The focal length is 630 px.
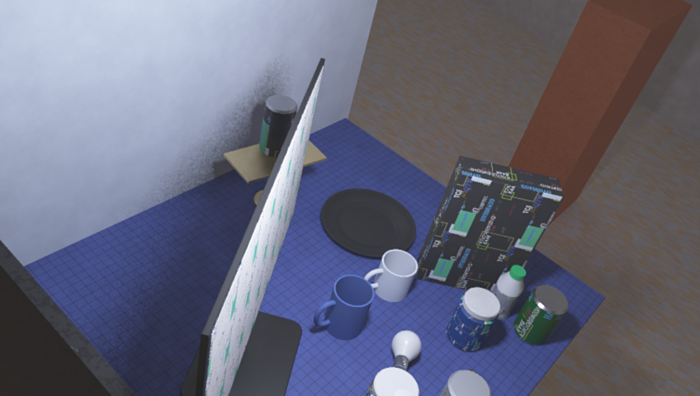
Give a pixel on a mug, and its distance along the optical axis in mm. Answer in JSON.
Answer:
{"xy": [392, 282], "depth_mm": 1255}

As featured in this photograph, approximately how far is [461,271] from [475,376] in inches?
11.96

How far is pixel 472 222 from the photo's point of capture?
123.6 cm

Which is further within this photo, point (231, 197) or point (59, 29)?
point (231, 197)

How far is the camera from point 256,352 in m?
1.12

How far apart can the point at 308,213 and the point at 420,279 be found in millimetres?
297

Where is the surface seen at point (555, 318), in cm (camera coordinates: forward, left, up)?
(122.4, -40.1, -23.4)

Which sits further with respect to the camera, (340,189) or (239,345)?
(340,189)

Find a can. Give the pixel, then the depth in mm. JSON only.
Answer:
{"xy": [541, 314], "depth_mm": 1227}

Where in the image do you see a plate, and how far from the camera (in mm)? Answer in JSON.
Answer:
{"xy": [368, 222], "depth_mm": 1453}

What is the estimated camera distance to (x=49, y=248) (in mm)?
1192

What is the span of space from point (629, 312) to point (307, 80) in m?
1.76

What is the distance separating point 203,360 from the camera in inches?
24.49

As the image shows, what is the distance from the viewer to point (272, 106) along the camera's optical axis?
1.27 meters

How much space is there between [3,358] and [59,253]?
0.799 feet

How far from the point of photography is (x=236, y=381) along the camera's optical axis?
107.2 centimetres

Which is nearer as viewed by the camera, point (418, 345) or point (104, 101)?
point (104, 101)

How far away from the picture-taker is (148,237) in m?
1.28

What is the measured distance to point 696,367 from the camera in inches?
94.06

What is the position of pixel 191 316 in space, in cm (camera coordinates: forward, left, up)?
(116.3, 29.4, -21.9)

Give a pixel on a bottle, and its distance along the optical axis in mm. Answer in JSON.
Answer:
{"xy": [509, 289], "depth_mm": 1261}
